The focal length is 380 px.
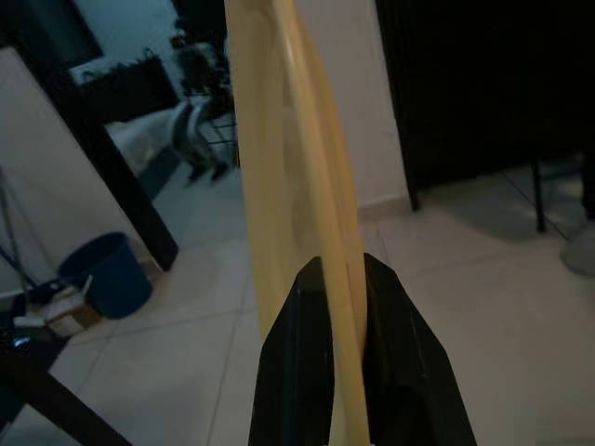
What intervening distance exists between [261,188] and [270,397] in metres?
0.139

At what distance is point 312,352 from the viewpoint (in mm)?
66

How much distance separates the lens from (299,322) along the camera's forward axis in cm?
7.0

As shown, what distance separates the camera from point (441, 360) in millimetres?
67

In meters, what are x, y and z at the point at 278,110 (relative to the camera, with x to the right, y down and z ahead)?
(-0.008, -0.047, 0.161)

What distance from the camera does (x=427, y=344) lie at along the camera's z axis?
0.069 metres

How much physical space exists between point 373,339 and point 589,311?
106.6 cm

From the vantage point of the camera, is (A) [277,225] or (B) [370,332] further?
(A) [277,225]

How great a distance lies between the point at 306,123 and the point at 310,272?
1.30 inches

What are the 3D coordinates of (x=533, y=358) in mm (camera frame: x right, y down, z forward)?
(539, 317, 853)

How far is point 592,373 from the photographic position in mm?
812

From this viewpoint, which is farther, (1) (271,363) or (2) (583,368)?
(2) (583,368)

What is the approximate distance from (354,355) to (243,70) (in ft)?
0.449

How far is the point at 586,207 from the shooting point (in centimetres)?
97.9

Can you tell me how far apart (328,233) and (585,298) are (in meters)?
1.094

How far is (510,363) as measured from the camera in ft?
2.813

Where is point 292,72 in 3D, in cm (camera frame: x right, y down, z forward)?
(-0.1, -2.7, 7.0)

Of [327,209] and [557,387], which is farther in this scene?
[557,387]

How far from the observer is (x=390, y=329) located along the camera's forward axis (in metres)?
0.070

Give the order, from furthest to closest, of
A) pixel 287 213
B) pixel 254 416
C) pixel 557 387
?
1. pixel 557 387
2. pixel 287 213
3. pixel 254 416

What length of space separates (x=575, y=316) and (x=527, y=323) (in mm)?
105

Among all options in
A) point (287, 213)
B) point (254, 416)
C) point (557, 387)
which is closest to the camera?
point (254, 416)

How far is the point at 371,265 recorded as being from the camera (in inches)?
3.40
